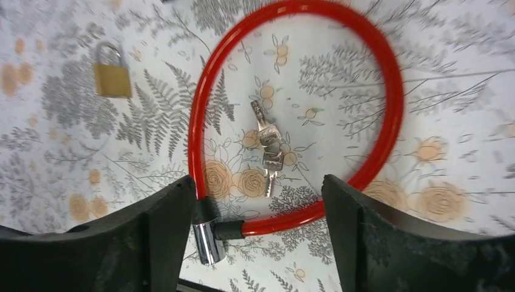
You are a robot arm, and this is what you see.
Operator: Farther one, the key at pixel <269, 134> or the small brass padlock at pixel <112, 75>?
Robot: the small brass padlock
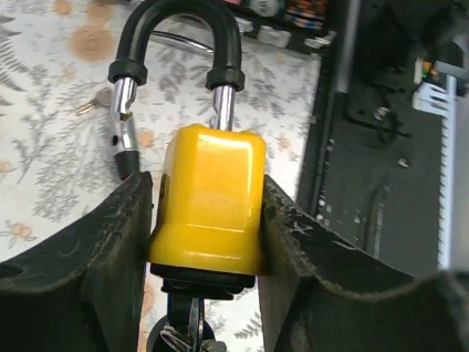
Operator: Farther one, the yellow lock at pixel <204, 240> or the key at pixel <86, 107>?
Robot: the key
